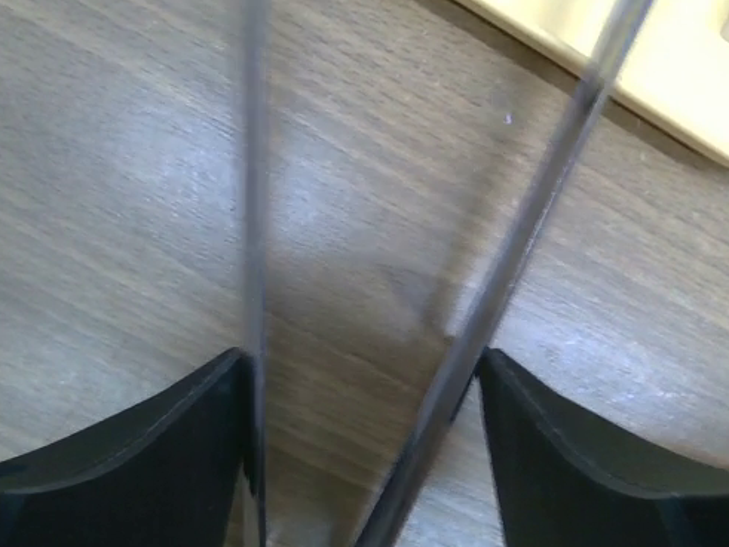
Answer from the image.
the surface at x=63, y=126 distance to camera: 15 centimetres
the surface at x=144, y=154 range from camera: 15 centimetres
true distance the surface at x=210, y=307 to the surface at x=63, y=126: 6 centimetres
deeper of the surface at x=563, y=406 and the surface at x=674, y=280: the surface at x=674, y=280
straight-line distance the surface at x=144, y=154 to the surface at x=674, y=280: 15 centimetres
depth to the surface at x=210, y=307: 15 centimetres
